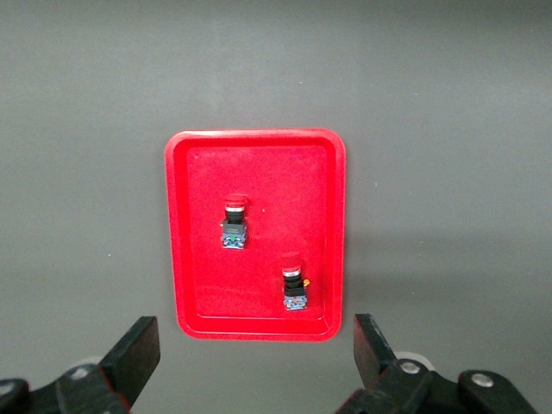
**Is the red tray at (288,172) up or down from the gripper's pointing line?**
Move up.

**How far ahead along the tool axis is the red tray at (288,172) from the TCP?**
Around 14.1 inches forward.

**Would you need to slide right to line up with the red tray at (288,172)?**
Yes.

